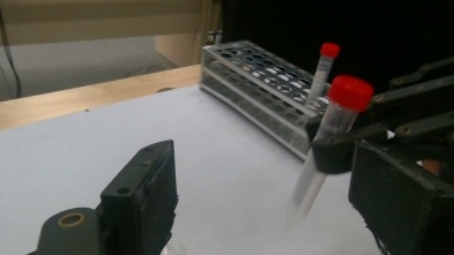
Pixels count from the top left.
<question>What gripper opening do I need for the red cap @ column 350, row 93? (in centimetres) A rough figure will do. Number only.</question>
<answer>2</answer>
